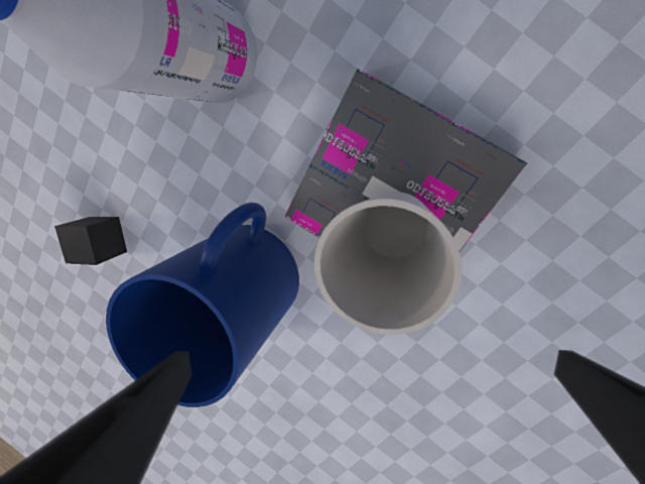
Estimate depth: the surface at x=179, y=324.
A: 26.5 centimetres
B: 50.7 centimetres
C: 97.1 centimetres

A

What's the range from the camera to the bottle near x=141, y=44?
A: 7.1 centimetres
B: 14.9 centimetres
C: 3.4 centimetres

B

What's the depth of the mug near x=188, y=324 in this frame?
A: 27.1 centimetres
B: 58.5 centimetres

A

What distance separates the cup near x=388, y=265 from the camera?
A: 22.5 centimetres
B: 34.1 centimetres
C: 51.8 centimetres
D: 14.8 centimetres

A

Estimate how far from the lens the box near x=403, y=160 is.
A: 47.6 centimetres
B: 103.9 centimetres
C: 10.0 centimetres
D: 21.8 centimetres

D

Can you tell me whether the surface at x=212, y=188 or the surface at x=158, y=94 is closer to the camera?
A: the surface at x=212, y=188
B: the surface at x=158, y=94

B

